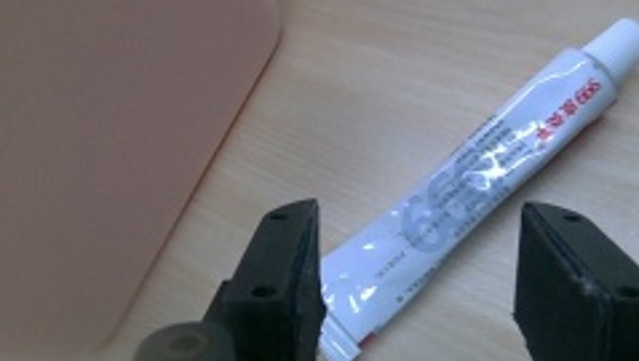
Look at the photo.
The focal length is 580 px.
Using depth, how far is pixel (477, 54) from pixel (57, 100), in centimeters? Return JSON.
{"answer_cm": 12.4}

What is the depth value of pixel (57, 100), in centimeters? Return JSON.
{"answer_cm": 13.9}

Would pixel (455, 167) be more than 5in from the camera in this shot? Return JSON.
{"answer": true}

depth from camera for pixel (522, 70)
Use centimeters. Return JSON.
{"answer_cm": 18.2}

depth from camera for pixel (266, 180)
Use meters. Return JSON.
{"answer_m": 0.198}

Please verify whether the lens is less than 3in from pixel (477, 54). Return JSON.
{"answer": false}

